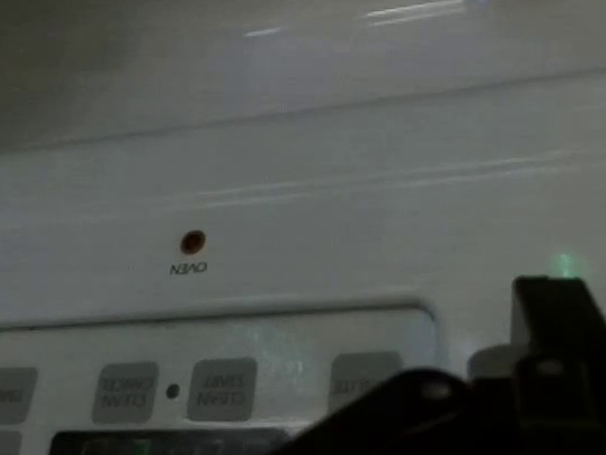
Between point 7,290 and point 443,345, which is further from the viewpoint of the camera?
point 7,290

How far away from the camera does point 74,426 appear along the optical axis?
230mm

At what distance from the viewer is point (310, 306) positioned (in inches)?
8.37

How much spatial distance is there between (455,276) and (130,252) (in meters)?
0.097

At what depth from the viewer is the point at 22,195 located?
0.889ft

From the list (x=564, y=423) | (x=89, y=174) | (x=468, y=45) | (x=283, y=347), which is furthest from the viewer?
(x=468, y=45)

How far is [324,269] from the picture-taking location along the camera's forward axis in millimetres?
214

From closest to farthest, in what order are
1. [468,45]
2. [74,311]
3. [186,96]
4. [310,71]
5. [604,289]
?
[604,289] → [74,311] → [468,45] → [310,71] → [186,96]

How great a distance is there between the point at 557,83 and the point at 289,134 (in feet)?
0.253

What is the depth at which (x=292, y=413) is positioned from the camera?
20.6cm

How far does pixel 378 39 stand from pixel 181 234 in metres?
0.132

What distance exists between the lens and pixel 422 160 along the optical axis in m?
0.216

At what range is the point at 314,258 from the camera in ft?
0.711

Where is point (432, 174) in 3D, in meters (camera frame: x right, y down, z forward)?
(0.034, -0.014, 0.213)

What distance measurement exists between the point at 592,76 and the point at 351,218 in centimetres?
7.4

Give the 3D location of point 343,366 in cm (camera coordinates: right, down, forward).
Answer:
(1.0, 3.5, 20.4)

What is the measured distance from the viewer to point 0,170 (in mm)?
280

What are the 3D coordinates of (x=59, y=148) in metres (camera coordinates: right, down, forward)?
(-0.077, -0.025, 0.275)

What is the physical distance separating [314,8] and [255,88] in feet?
0.134

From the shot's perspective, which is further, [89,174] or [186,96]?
[186,96]

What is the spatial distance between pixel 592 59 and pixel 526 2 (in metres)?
0.034

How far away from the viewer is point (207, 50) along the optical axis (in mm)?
356
